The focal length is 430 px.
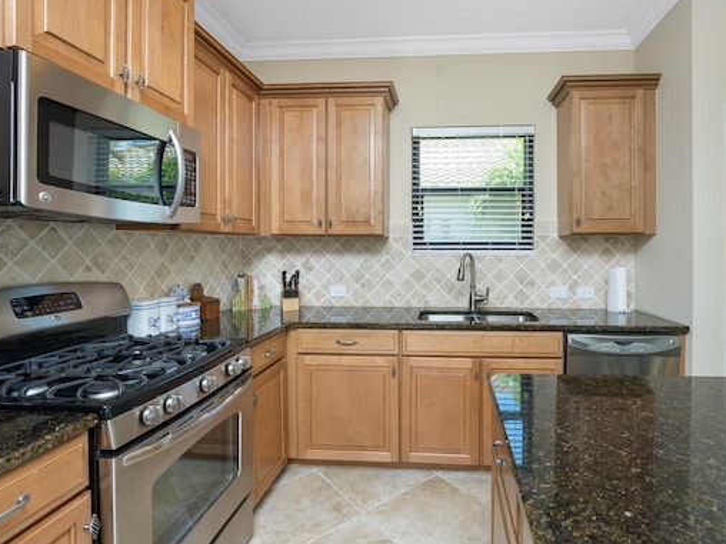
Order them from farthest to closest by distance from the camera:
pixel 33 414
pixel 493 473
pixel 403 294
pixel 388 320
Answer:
pixel 403 294 > pixel 388 320 > pixel 493 473 > pixel 33 414

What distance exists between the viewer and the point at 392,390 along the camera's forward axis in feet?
8.47

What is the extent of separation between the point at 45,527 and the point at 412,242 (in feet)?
8.26

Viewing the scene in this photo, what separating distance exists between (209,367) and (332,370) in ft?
3.47

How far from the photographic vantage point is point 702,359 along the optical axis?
7.28 feet

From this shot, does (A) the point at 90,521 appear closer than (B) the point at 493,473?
Yes

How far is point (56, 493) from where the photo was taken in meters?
1.08

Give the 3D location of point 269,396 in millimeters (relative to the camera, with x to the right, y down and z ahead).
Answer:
(-499, 671, 2395)

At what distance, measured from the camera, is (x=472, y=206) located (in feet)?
10.3

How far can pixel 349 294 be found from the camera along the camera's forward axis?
3.22 metres

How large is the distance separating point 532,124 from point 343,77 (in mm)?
1414

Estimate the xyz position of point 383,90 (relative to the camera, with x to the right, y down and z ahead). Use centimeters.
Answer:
(14, -118, 281)

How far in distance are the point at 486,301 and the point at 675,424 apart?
2099 millimetres

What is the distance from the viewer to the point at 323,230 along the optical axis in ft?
9.50

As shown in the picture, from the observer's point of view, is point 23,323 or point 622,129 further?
point 622,129

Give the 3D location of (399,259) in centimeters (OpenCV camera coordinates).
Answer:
(27, -9, 317)

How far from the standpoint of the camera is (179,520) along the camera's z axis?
5.01ft

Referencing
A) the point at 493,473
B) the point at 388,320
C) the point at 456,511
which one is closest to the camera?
the point at 493,473

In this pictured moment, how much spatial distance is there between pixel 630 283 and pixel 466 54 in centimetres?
199

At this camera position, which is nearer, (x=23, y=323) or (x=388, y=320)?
(x=23, y=323)

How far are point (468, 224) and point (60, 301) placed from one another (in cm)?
242

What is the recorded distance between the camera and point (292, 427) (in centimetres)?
266

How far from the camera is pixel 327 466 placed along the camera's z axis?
2.73 m
